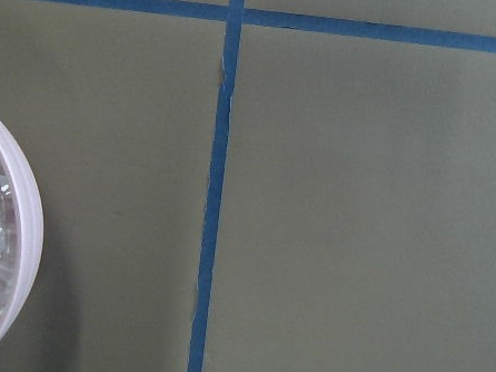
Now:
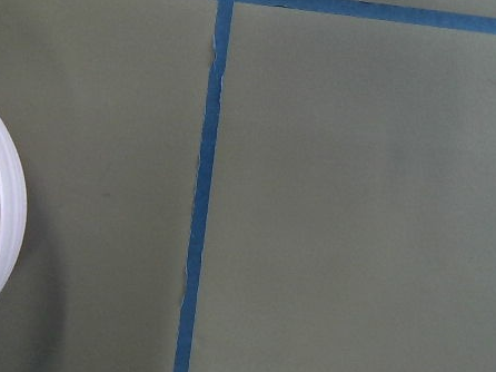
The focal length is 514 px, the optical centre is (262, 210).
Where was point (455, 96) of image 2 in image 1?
[459, 114]
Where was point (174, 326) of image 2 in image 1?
[185, 340]
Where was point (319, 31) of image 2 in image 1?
[326, 52]
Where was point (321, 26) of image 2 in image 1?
[328, 46]
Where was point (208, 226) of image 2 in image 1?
[218, 243]
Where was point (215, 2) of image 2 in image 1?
[223, 24]
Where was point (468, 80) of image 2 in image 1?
[472, 98]
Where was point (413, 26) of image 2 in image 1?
[417, 46]
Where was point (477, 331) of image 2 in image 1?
[481, 342]
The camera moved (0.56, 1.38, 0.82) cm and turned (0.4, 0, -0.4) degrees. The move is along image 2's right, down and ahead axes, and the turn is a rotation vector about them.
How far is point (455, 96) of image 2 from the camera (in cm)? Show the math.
Match in image 1: (459, 114)
Lens distortion: small
Without the rotation = (459, 114) rotated by (-0.4, 0, 0.4) degrees = (459, 119)
Disparity in y = 119 - 96 = 23 px
Pixels from centre = 119 - 210 = -91 px
Depth = (focal length * move down - pixels from centre * move ahead) / disparity = (514 * 1.38 - (-91) * 0.82) / 23 = (709.32 - (-74.62)) / 23 = 783.94 / 23 = 34.1 cm
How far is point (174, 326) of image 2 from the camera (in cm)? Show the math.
Match in image 1: (185, 340)
Lens distortion: small
Without the rotation = (185, 340) rotated by (-0.4, 0, 0.4) degrees = (184, 343)
Disparity in y = 343 - 326 = 17 px
Pixels from centre = 343 - 210 = 133 px
Depth = (focal length * move down - pixels from centre * move ahead) / disparity = (514 * 1.38 - 133 * 0.82) / 17 = (709.32 - 109.06) / 17 = 600.26 / 17 = 35.3 cm
